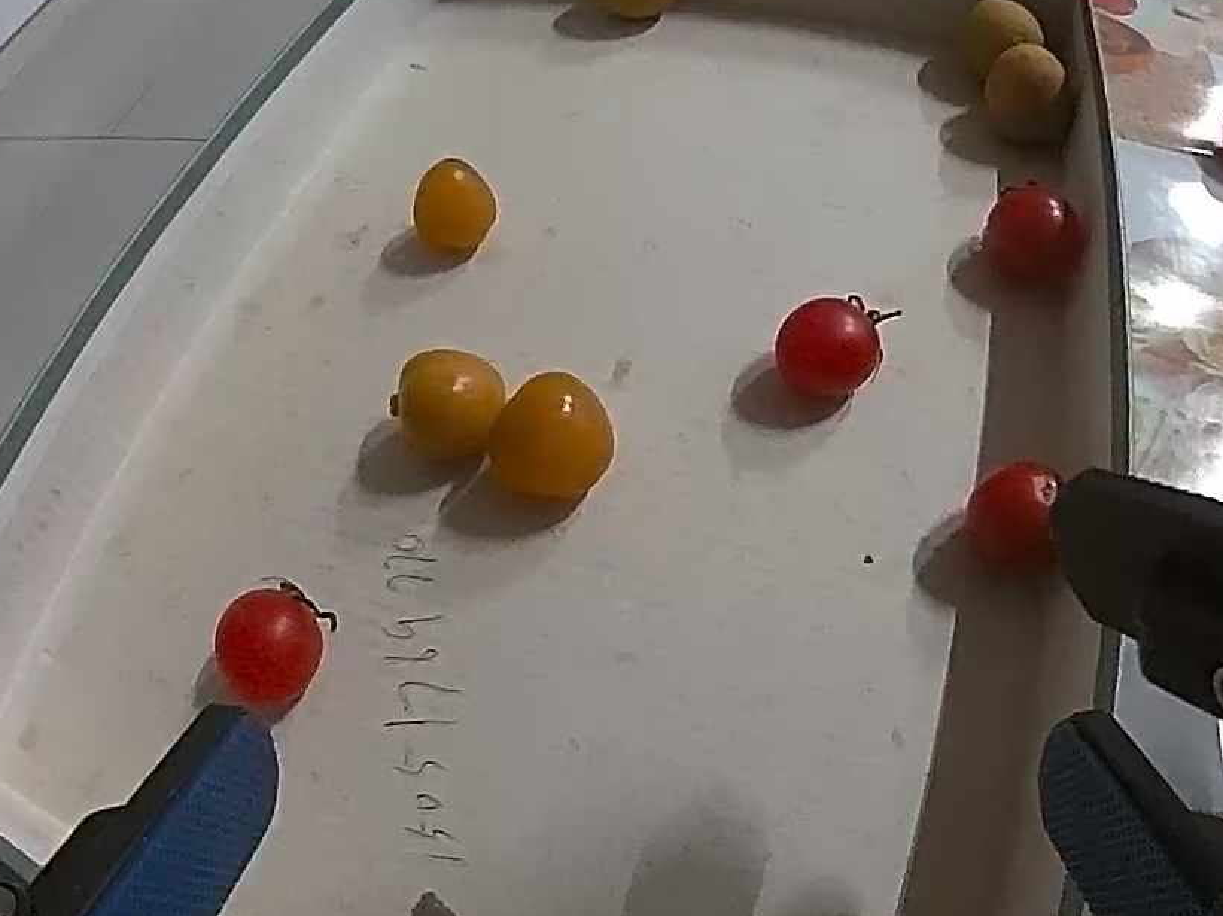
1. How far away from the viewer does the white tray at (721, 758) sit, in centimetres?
Depth: 14.7 cm.
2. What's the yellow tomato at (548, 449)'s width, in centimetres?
Roughly 2.1 cm.
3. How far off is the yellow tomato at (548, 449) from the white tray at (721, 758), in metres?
My estimate is 0.061 m.
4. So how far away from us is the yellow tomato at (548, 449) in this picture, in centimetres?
Close to 16.1 cm.
